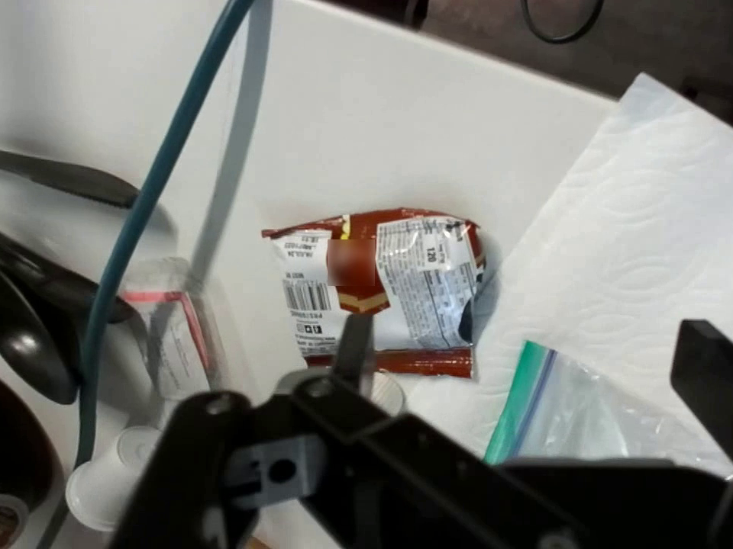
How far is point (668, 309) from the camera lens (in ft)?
0.743

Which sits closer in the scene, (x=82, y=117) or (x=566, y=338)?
(x=566, y=338)

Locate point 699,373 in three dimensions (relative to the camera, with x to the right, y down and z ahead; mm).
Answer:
(86, 26, 137)

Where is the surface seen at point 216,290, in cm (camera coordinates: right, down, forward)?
(-7.9, 0.8, 30.8)

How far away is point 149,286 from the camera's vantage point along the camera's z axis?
0.315 m

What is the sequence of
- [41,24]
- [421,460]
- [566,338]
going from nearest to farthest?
1. [421,460]
2. [566,338]
3. [41,24]

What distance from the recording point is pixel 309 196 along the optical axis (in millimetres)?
269

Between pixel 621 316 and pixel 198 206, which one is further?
pixel 198 206

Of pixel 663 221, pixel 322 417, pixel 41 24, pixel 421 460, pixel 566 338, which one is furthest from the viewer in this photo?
pixel 41 24

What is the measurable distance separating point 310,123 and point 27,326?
0.645ft

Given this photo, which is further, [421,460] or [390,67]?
[390,67]

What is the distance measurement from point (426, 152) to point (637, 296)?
0.110 meters

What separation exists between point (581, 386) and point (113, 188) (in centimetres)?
24.4

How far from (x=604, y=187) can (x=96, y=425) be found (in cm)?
34.2

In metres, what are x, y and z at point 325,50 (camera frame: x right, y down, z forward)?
(-0.017, -0.095, 0.241)

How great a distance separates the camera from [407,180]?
0.249m

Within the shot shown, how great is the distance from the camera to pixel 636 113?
0.677 feet

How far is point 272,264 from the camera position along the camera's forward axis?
29.0cm

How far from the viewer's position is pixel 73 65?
284mm

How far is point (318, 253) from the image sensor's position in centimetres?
25.9

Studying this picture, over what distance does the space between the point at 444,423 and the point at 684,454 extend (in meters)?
0.113

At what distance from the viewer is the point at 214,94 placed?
26.6cm

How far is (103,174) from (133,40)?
6.9cm
